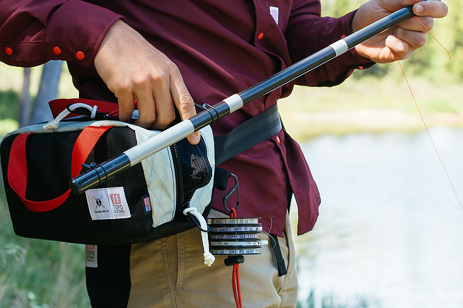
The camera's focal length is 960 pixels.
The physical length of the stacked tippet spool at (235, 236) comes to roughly 0.08 m.
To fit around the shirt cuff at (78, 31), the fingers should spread 0.10 m.
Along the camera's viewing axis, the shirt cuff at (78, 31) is 1.23 m out.
